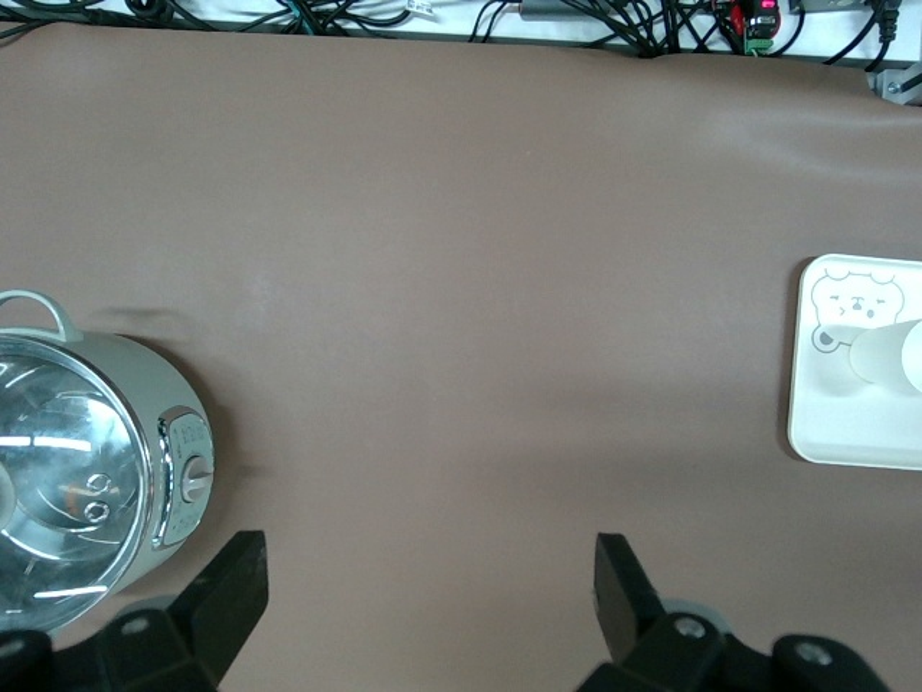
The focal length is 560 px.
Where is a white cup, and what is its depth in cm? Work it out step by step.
Position in the image: (885, 356)
Edges: (885, 326), (885, 385)
Size in pixels = 385 - 326 = 59 px
Real size ≈ 5.9 cm
Depth = focal length * real size / size in pixels = 560 * 5.9 / 59 = 56.0 cm
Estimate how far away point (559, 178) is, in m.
0.586
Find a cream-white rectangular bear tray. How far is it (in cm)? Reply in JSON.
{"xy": [853, 421], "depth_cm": 59.2}
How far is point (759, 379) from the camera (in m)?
0.593
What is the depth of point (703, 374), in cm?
59.1
